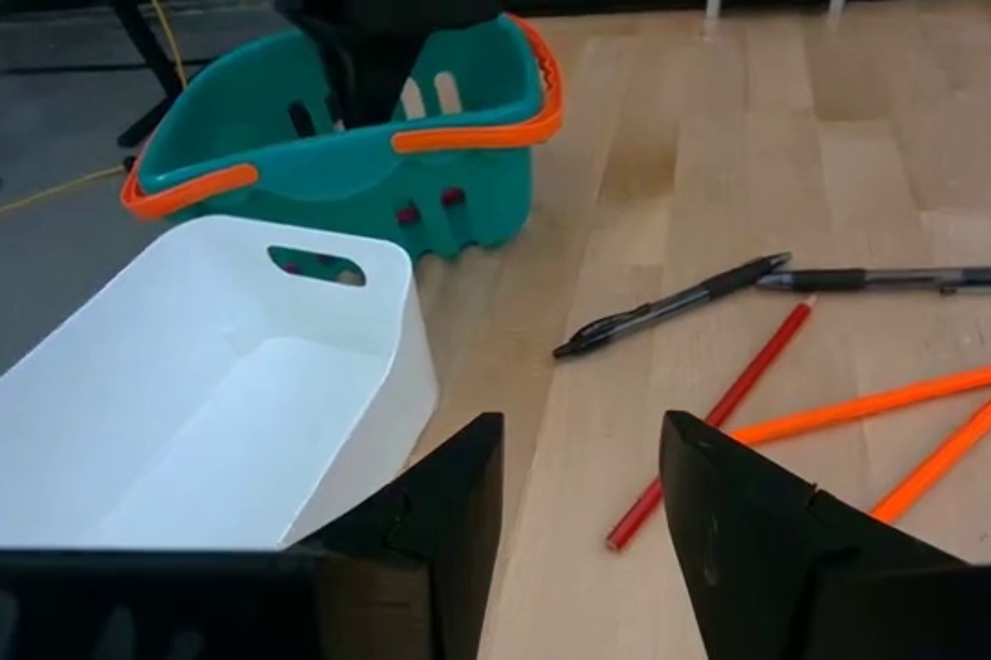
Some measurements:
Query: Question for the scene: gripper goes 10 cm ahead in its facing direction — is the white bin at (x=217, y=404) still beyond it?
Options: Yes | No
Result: Yes
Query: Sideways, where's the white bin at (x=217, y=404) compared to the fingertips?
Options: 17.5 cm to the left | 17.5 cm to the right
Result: 17.5 cm to the left
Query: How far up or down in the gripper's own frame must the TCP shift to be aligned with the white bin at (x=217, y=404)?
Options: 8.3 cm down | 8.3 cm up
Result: 8.3 cm down
